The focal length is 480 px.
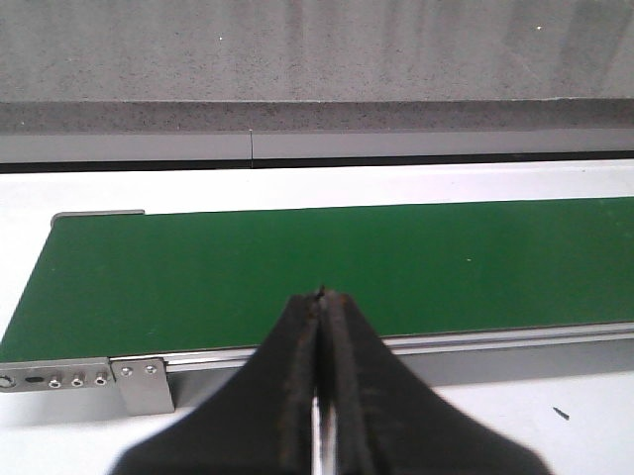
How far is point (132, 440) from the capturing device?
1.164ft

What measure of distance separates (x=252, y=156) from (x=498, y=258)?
13.05 inches

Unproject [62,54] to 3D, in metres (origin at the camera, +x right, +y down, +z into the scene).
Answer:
(-0.321, -0.202, 0.616)

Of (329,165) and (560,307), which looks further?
(329,165)

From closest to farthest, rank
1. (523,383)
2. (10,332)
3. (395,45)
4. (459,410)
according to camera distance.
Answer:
(459,410) < (10,332) < (523,383) < (395,45)

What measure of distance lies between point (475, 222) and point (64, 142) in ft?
1.536

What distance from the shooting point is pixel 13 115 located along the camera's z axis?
0.537 m

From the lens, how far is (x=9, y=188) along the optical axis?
562mm

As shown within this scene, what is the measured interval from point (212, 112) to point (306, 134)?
116mm

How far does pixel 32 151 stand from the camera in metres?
0.579

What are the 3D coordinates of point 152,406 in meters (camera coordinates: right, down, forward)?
(-0.122, 0.141, 0.361)

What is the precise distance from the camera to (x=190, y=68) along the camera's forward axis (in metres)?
0.609

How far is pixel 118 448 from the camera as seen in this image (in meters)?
0.348

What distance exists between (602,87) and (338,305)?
658 millimetres

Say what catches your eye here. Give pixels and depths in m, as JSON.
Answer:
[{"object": "green conveyor belt", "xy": [327, 265], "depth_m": 0.402}]

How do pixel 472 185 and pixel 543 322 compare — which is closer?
pixel 543 322

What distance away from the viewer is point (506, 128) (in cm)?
61.8

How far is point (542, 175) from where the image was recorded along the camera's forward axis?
2.097 ft
